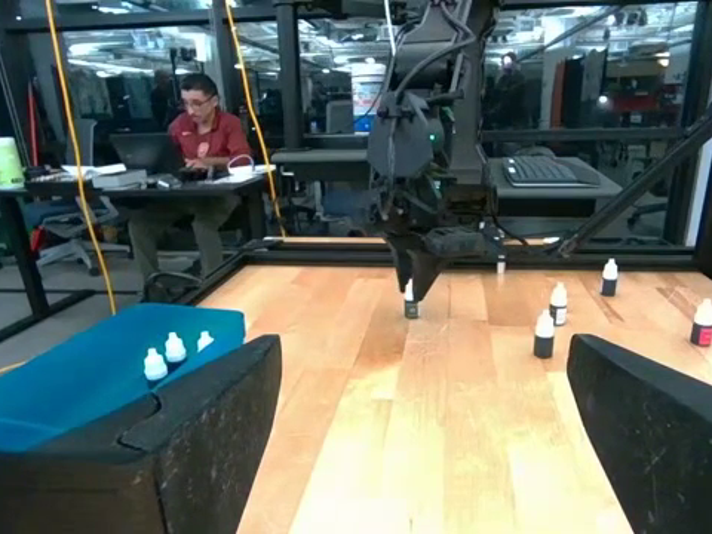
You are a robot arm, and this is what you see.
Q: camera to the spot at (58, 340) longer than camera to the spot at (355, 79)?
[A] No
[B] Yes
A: [B] Yes
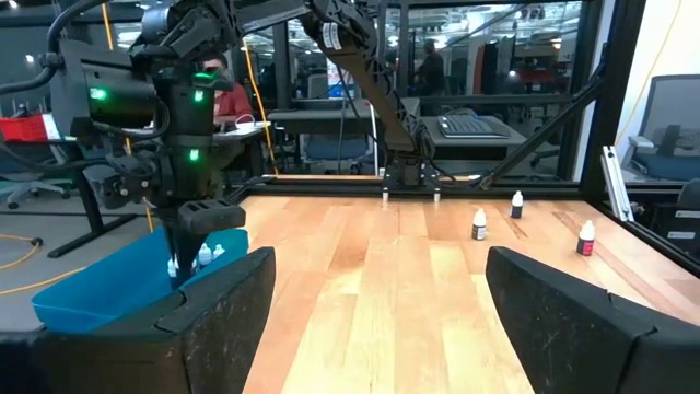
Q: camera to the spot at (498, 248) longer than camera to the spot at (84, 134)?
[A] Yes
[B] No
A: [B] No
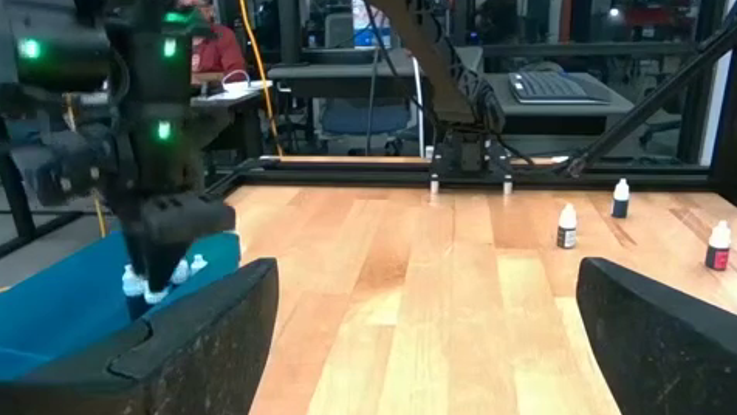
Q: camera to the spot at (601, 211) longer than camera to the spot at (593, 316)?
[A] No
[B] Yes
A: [B] Yes
